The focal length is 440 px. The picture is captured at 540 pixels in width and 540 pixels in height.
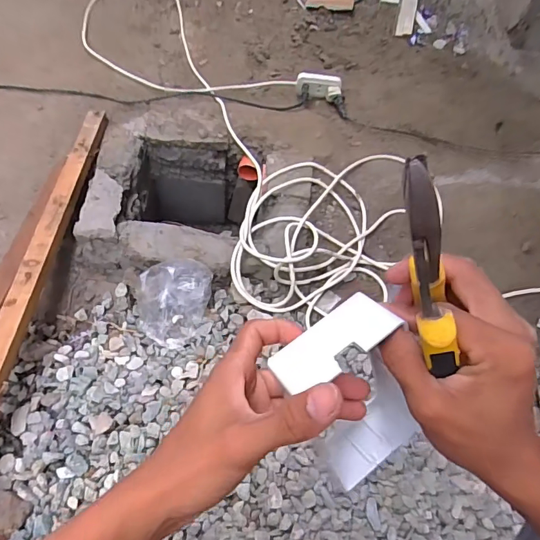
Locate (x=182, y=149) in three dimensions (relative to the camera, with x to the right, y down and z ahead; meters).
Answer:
(-0.209, -0.290, 1.062)

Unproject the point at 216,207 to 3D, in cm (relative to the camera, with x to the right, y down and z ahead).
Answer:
(-14.9, -17.5, 123.0)

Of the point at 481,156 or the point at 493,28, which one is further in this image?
the point at 493,28

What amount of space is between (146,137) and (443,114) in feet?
2.499

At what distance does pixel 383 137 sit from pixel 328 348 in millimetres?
988

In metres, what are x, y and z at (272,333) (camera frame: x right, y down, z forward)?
(0.002, 0.043, 0.299)

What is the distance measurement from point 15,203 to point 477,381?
1063 mm

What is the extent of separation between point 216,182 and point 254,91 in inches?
11.14

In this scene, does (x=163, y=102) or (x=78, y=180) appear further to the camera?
(x=163, y=102)

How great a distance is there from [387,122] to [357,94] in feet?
0.420

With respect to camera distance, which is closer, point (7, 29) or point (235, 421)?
point (235, 421)

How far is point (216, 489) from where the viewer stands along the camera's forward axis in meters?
0.227

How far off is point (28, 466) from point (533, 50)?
1.631m

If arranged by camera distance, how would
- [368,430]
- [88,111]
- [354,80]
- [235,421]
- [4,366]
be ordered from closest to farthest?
[235,421] < [368,430] < [4,366] < [88,111] < [354,80]

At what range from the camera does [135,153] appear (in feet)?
3.323

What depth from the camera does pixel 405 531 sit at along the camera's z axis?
2.206 ft

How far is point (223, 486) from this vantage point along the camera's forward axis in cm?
22.7

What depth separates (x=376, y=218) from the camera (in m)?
0.992

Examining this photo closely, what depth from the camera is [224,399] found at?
25.3 cm

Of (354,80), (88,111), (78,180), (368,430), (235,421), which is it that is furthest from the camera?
(354,80)

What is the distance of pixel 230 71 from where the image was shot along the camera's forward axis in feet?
4.139

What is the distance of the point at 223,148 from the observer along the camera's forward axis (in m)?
1.097

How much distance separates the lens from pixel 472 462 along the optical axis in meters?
0.249
